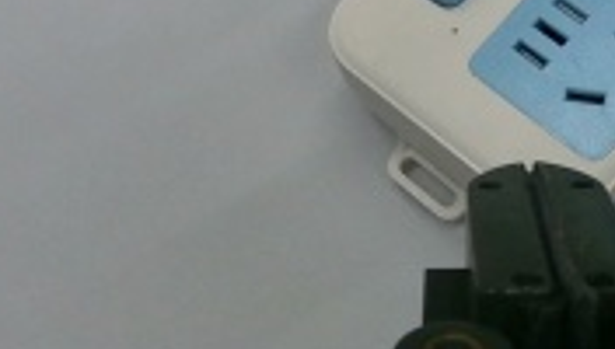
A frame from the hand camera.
pixel (47, 305) camera range: 20 cm.
pixel (281, 134) distance to camera: 19 cm.
more remote of pixel (249, 235) and pixel (456, 329): Pixel (249, 235).
pixel (536, 120) depth value: 14 cm.
depth at pixel (407, 26): 16 cm.
straight-line distance pixel (403, 15) to pixel (456, 329): 10 cm.
camera depth of pixel (403, 15): 16 cm.
distance from pixel (249, 235) to pixel (407, 26): 6 cm.
